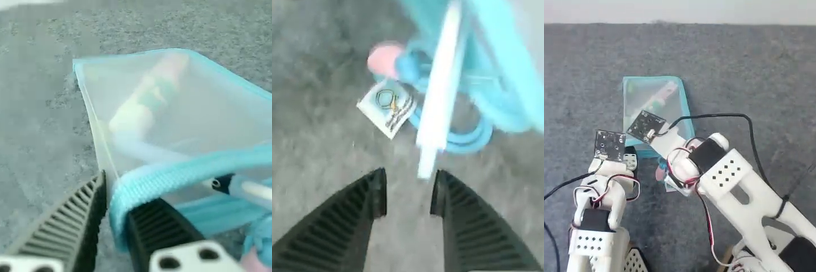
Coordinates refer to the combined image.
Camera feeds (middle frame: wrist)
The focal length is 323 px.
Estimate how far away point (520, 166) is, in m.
0.218
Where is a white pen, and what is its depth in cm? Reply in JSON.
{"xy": [438, 91], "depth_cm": 10.8}
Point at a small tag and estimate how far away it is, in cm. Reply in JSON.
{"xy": [388, 108], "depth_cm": 19.4}
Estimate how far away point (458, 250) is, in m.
0.089
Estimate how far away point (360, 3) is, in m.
0.191
